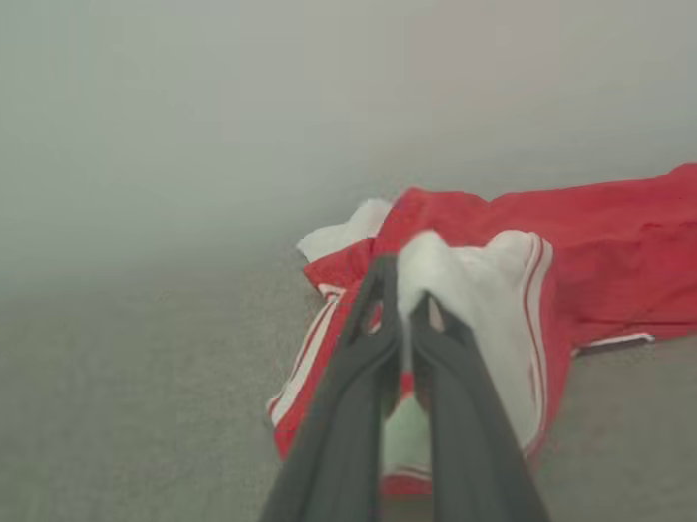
Query: Between the wall at (291, 39) and pixel (371, 51), what's the distance?
Result: 67 millimeters.
Query: Between pixel (635, 162) and pixel (186, 97), what's the distance?
Result: 472 millimeters.
Query: Between pixel (221, 342) and pixel (173, 472), what's the distance?
Result: 71 millimeters.
Query: Between pixel (18, 240) and pixel (621, 504), what's the distance?
Result: 517 millimeters.
Query: Does the wall at (291, 39) lie farther from the camera than pixel (621, 504)? Answer yes or no.
Result: Yes.
Query: Tell me how far into the scene pixel (371, 51) sits, measured from the camera.
Result: 416 millimeters.
Query: the depth at pixel (635, 162)?
Result: 507 millimeters.
